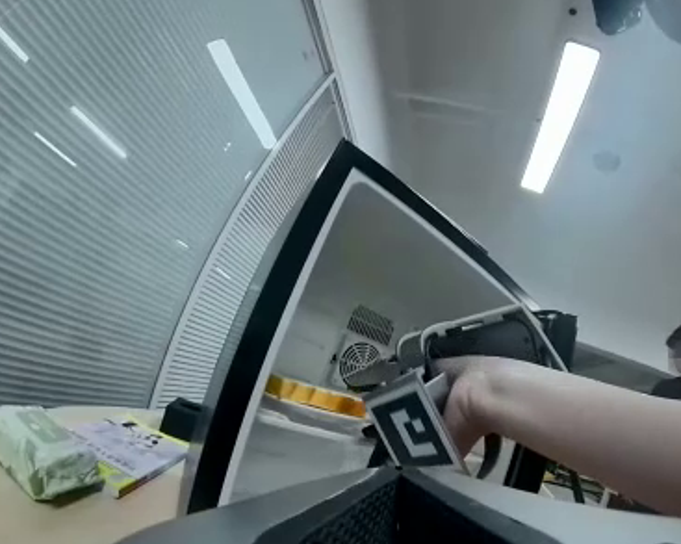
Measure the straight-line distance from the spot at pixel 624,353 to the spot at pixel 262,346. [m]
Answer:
3.72
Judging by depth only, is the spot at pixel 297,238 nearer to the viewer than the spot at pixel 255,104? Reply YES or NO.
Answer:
YES.
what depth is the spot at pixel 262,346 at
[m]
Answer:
0.21
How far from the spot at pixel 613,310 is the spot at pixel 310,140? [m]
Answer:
3.34
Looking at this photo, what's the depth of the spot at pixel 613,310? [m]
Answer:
2.19
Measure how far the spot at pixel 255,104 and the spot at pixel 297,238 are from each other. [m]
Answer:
1.10
